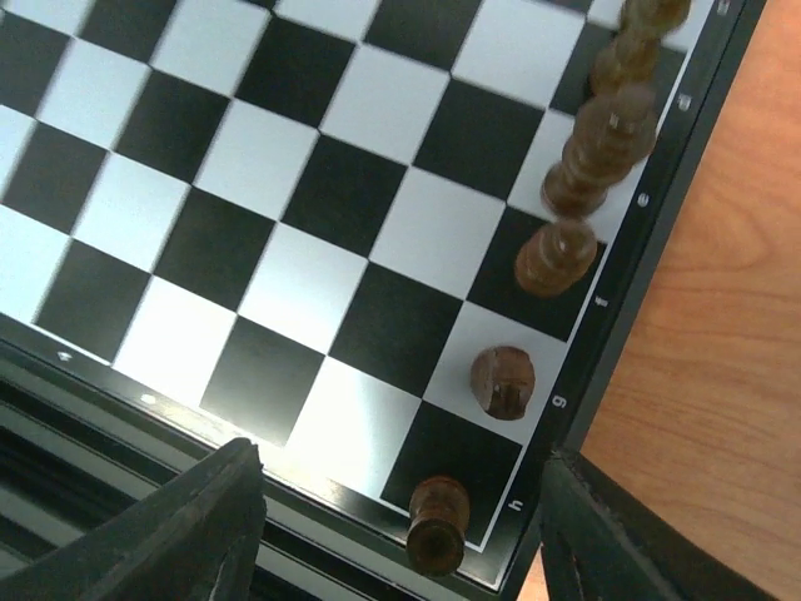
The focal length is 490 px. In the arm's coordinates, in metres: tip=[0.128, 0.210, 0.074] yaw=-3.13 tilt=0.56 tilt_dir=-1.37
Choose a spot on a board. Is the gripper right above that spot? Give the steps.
Board: at (270, 209)
Going straight down, the gripper lands at: (427, 433)
Gap right in the picture: about -0.049 m
Gap up in the picture: about 0.068 m
Picture right, in the arm's axes = (cos(yaw), sin(yaw)) = (cos(-3.13), sin(-3.13)) = (-1.000, -0.012)
Picture up, in the arm's axes = (-sin(yaw), cos(yaw)) = (0.012, -1.000)
Move = gap right * picture right + gap up * picture up = -0.049 * (-1.000, -0.012) + 0.068 * (0.012, -1.000) = (0.050, -0.067) m
New position = tip + move = (0.128, 0.210) + (0.050, -0.067) = (0.178, 0.143) m
Length of the move = sqrt(0.050^2 + (-0.067)^2) = 0.084 m
Lined up (within 0.02 m)? 0.084 >= 0.02, so no
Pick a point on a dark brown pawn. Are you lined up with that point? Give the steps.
Dark brown pawn: at (441, 501)
Going straight down, the gripper lands at: (427, 433)
Gap right in the picture: about 0.005 m
Gap up in the picture: about -0.015 m
Picture right, in the arm's axes = (cos(yaw), sin(yaw)) = (cos(-3.13), sin(-3.13)) = (-1.000, -0.012)
Picture up, in the arm's axes = (-sin(yaw), cos(yaw)) = (0.012, -1.000)
Move = gap right * picture right + gap up * picture up = 0.005 * (-1.000, -0.012) + (-0.015) * (0.012, -1.000) = (-0.005, 0.015) m
New position = tip + move = (0.128, 0.210) + (-0.005, 0.015) = (0.123, 0.225) m
Length of the move = sqrt((-0.005)^2 + 0.015^2) = 0.016 m
Lined up (within 0.02 m)? 0.016 < 0.02, so yes
